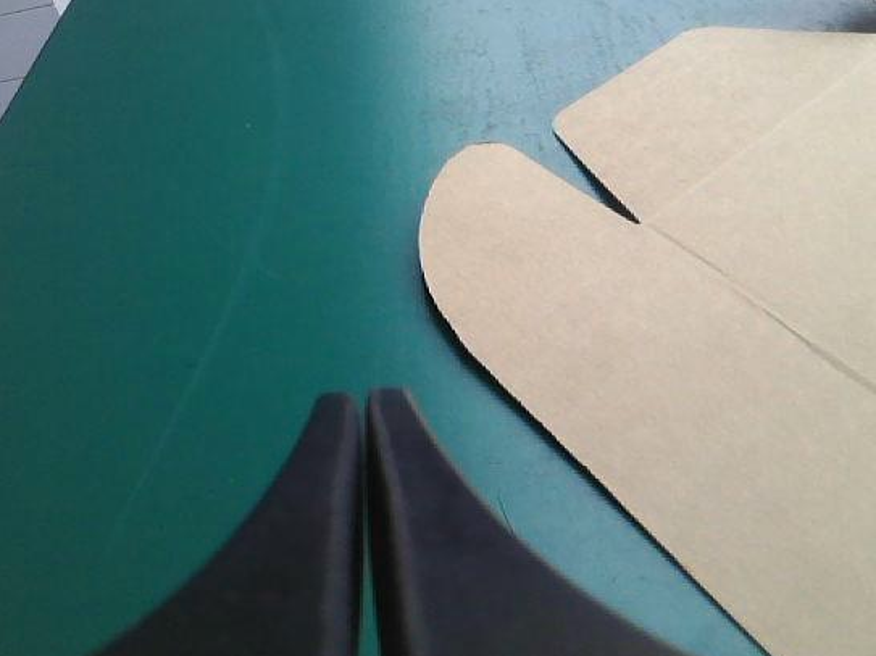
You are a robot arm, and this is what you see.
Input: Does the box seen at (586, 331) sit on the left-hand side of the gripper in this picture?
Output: Nope.
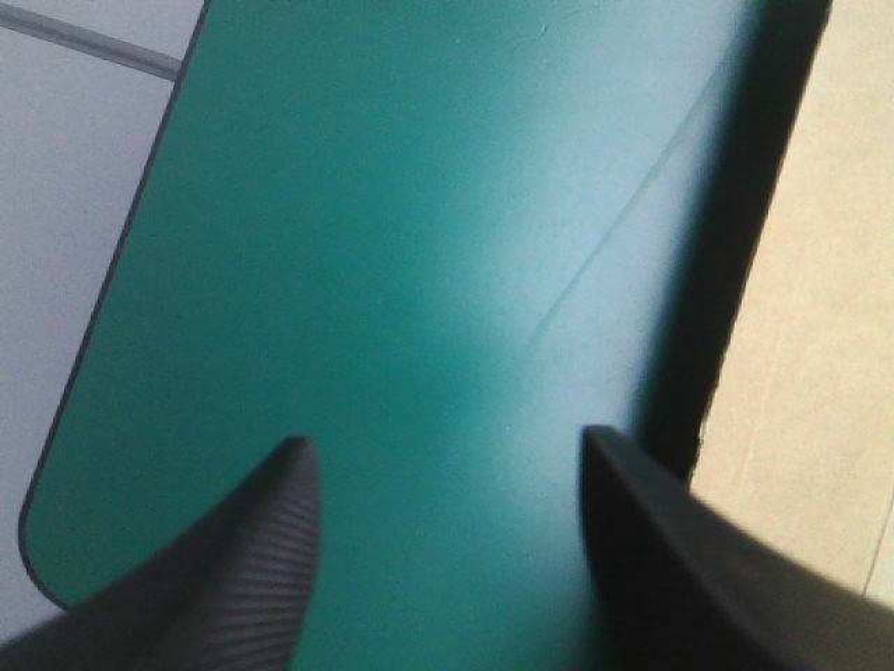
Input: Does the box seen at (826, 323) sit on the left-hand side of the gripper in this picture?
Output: Nope.
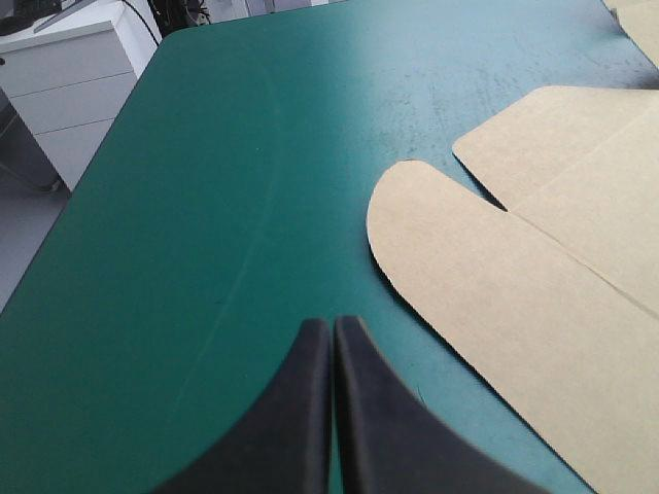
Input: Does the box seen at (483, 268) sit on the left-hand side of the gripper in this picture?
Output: Nope.
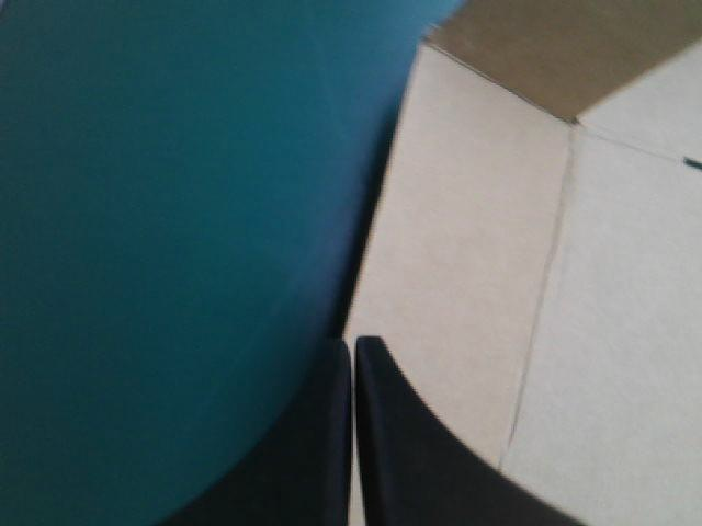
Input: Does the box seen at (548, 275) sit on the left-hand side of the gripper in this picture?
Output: Nope.
